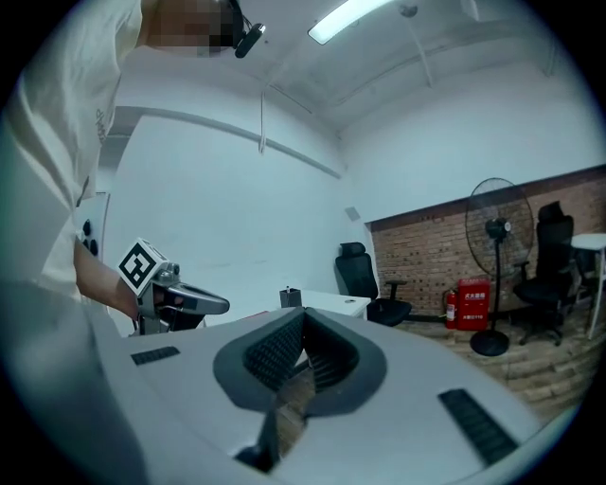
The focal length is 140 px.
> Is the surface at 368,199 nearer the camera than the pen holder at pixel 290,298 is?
No
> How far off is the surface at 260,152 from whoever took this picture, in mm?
The camera is 1127 millimetres from the surface at 260,152.
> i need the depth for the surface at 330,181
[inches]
Close to 71.3 inches.
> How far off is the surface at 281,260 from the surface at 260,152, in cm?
Straight line: 95.6 centimetres.
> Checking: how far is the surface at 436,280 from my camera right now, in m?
Somewhere near 1.351 metres.
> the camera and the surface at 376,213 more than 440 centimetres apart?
No
